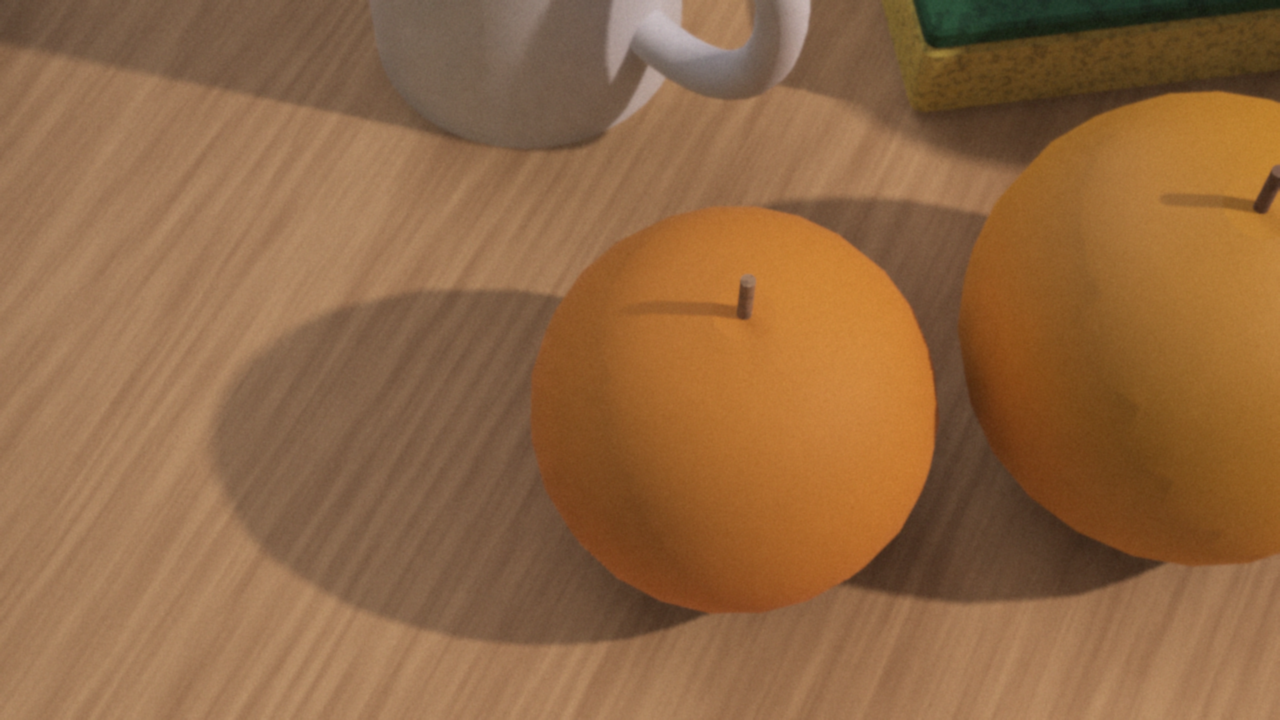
1. Is it point (1092, 353) or point (446, 538) that's closer to the camera? Return JSON.
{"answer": "point (1092, 353)"}
2. Distance of point (1085, 566) from the lens? I need it in cm. Return JSON.
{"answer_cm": 36.5}
3. what is the distance from camera to point (956, 385) minus the distance to point (893, 331)
I need it in cm. Return JSON.
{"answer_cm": 6.1}
